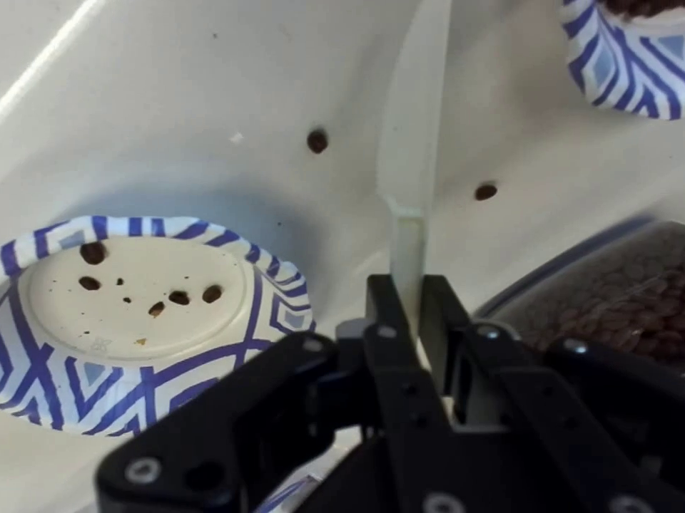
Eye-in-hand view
The camera sees the white plastic knife at 416,115 at a depth of 15 centimetres.
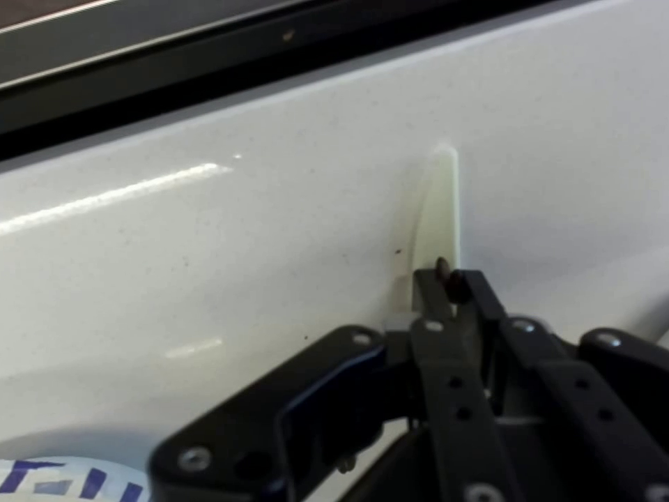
The camera sees the pale blade-shaped strip at 440,210 at a depth of 17 centimetres.
